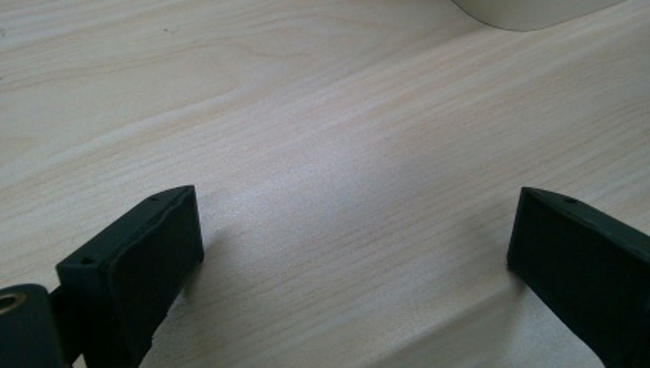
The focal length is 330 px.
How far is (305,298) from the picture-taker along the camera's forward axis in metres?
0.093

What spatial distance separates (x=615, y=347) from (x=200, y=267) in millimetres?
97

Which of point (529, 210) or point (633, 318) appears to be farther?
point (529, 210)

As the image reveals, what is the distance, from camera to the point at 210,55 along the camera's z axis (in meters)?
0.135

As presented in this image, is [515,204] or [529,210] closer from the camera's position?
[529,210]

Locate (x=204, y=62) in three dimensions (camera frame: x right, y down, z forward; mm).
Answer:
(-48, -49, 133)

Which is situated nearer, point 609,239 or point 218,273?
point 609,239

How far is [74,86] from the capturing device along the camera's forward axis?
0.128 m

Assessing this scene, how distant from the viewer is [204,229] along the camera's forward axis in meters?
0.103

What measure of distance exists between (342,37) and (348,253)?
9.2cm

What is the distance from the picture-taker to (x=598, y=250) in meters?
0.062

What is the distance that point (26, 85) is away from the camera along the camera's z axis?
128mm

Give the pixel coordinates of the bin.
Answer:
[529,8]

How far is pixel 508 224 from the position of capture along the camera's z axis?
103mm

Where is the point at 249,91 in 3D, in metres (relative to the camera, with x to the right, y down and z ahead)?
(-0.028, -0.035, 0.126)

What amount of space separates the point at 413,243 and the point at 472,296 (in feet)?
0.072

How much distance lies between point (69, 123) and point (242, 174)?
69 mm

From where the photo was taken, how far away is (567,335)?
0.293ft
